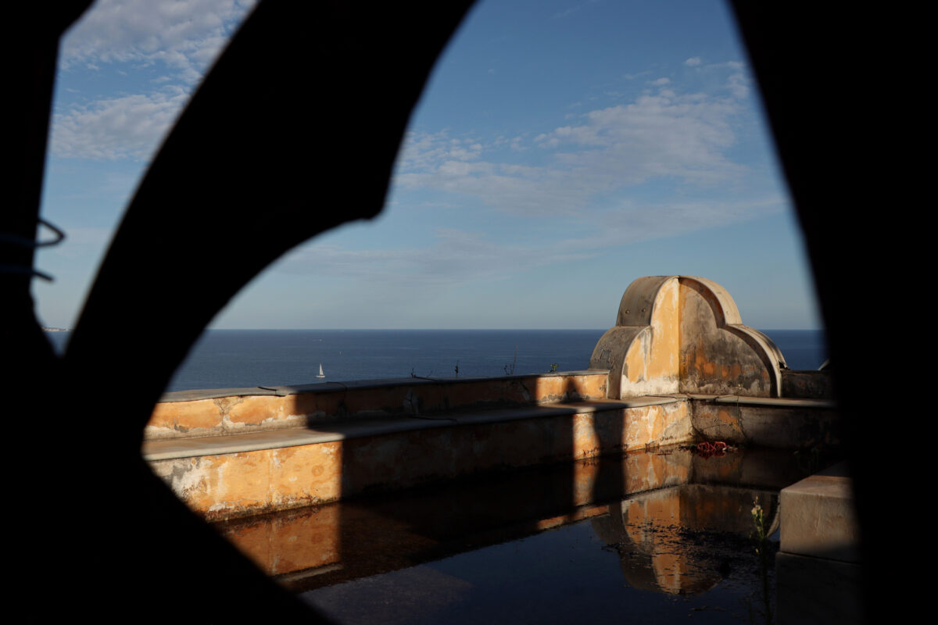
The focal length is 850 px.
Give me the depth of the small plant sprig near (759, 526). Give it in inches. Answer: 175.5 inches
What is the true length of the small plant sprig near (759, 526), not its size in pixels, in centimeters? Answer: 31.1 centimeters
